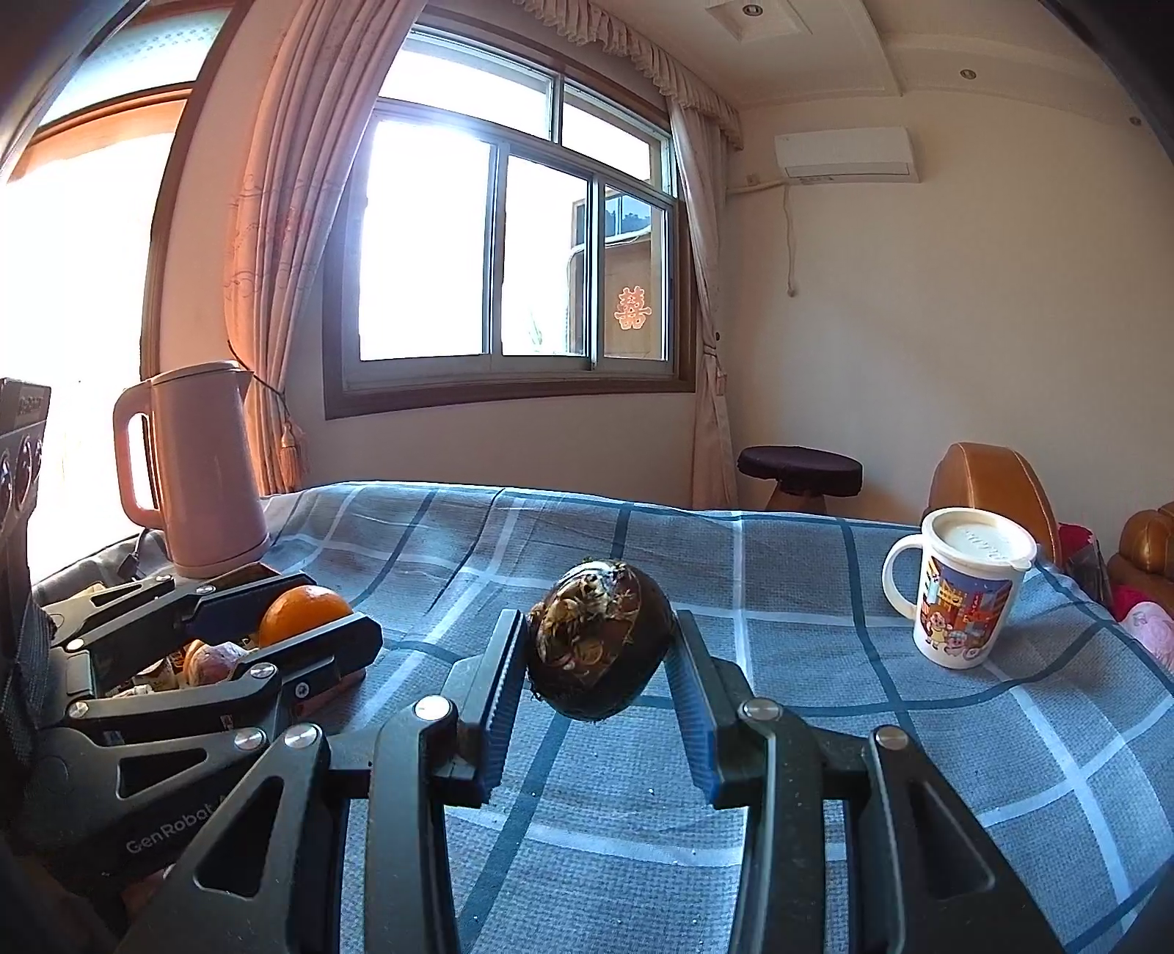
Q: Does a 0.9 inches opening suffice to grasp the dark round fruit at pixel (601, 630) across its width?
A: No
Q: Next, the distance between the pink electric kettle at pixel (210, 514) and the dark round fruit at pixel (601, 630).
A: 19 inches
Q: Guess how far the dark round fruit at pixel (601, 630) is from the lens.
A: 4 inches
